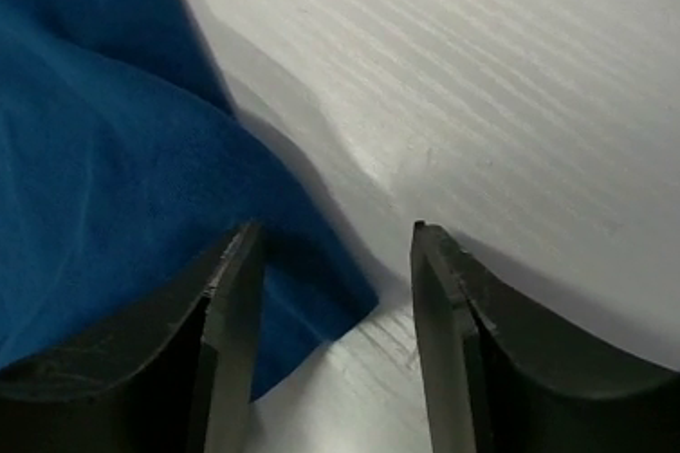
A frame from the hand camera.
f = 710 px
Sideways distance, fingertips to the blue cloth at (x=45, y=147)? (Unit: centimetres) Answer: Estimate: 8.8 cm left.
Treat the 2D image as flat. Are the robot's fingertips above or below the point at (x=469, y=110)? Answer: The robot's fingertips appear below the point at (x=469, y=110) in the 2D image.
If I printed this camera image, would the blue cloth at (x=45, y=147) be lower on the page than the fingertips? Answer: No.
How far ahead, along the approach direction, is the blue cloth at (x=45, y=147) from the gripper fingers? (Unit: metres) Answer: The blue cloth at (x=45, y=147): 0.056 m.
